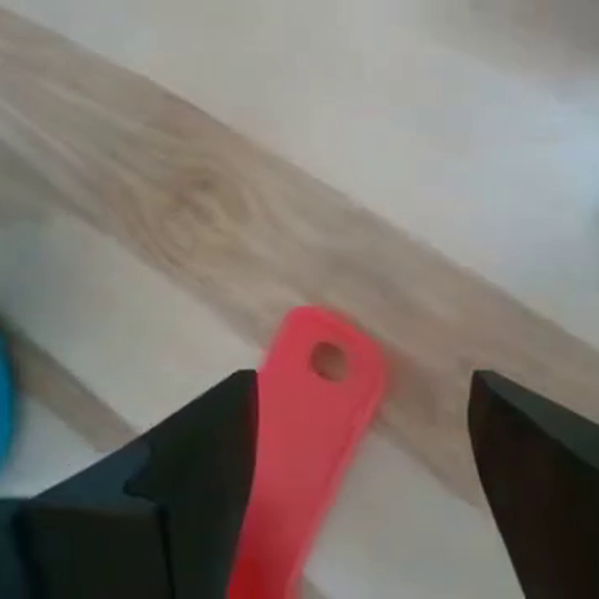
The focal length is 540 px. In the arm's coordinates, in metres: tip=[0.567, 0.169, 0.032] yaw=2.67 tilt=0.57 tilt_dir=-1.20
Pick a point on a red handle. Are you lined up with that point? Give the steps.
Red handle: pixel (313, 408)
Going straight down, the gripper lands at: (406, 380)
Offset right in the picture ≈ -0.024 m
Offset up in the picture ≈ -0.009 m
Picture right, in the arm's axes = (cos(yaw), sin(yaw)) = (cos(2.67), sin(2.67)) = (-0.891, 0.454)
Picture up, in the arm's axes = (-sin(yaw), cos(yaw)) = (-0.454, -0.891)
Move = offset right × picture right + offset up × picture up = -0.024 × (-0.891, 0.454) + (-0.009) × (-0.454, -0.891) = (0.025, -0.003) m
Goal = tip + move = (0.567, 0.169) + (0.025, -0.003) = (0.592, 0.166) m
Distance to move = √(0.025² + (-0.003)²) = 0.025 m
Lined up (within 0.02 m)? 0.025 ≥ 0.02, so no
